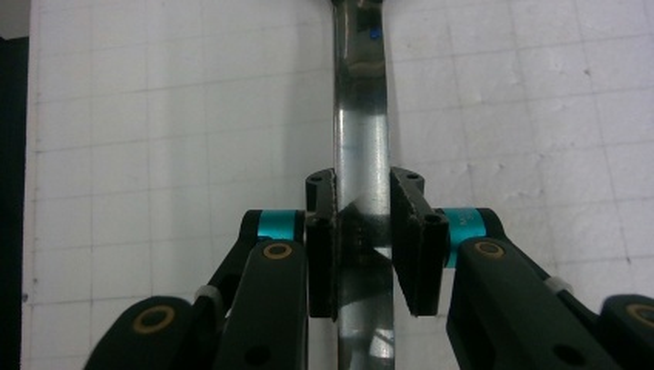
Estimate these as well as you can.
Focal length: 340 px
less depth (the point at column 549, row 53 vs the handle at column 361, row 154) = handle at column 361, row 154
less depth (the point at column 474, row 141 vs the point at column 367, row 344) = point at column 367, row 344
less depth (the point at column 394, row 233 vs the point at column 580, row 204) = point at column 394, row 233
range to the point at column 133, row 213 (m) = 0.127
